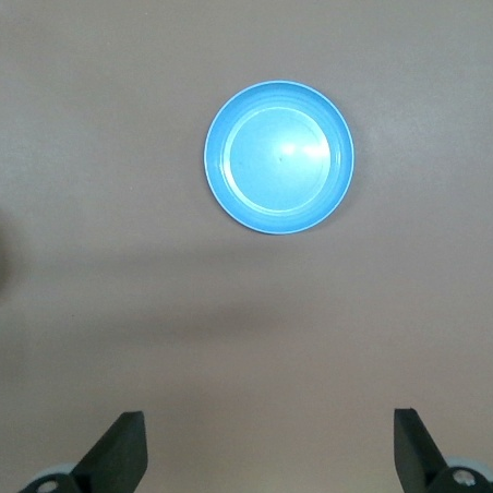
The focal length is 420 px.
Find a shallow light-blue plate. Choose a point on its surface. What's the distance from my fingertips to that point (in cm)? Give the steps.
Where the fingertips would meet: at (270, 417), depth ~ 16.4 cm
Shallow light-blue plate: at (279, 146), depth ~ 56.4 cm
Forward = object depth - fingertip depth = 56.4 - 16.4 = 40.0 cm
Right of the fingertips ~ -1.4 cm
Down from the fingertips ~ -21.6 cm
Straight-line distance = sqrt(forward**2 + right**2 + down**2) = sqrt(40.0**2 + (-1.4)**2 + (-21.6)**2) = 45.5 cm
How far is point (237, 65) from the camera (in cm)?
55.5
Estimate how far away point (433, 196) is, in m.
0.583
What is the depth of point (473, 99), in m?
0.560
